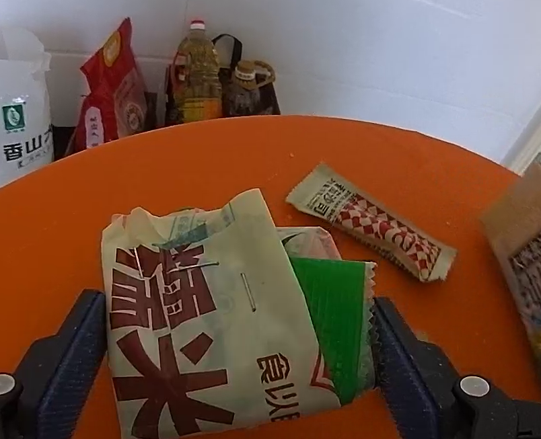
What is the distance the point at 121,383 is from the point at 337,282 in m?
0.056

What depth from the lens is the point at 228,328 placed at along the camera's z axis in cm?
9.3

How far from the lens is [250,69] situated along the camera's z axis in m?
0.638

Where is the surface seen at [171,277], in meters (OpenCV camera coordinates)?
(-0.024, 0.015, 0.101)

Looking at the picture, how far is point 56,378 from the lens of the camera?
0.068 metres

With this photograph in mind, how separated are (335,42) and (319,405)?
60.7cm

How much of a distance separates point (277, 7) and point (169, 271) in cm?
56.3

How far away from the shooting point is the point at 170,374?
89 millimetres

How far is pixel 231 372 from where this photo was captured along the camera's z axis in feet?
0.289

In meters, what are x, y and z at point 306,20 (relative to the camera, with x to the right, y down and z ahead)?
(0.059, -0.295, 0.574)

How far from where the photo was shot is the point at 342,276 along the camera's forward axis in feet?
0.325

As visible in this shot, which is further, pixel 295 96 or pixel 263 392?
pixel 295 96

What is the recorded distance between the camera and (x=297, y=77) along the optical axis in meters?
0.663

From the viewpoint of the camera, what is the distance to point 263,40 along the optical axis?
24.05 inches

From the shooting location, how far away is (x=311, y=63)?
25.08 inches

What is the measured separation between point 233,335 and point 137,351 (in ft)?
0.076

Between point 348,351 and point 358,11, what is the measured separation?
1.901 ft

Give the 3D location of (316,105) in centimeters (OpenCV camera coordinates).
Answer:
(8.2, -19.7, 70.7)

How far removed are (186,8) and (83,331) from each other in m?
0.603
